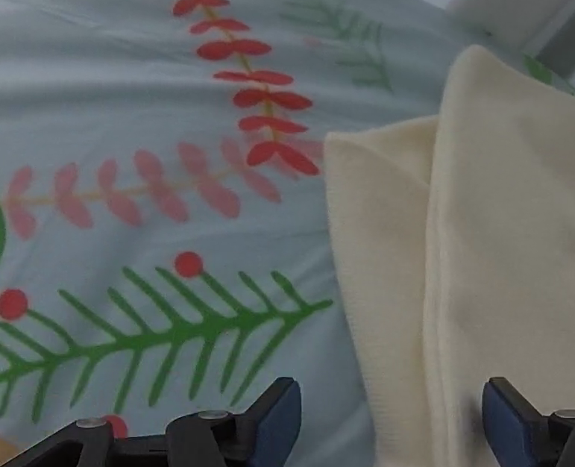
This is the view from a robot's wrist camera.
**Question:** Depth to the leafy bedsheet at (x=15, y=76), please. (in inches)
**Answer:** Around 8.0 inches

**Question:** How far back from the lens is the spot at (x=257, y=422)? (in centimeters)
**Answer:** Around 10.4 centimeters

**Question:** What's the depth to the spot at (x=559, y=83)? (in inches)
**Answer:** Around 13.0 inches

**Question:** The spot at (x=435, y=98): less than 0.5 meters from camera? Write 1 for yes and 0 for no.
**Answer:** 1

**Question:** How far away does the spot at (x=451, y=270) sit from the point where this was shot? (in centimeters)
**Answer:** Around 18.2 centimeters

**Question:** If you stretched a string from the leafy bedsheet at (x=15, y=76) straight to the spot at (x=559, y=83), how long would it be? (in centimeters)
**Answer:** Around 31.9 centimeters

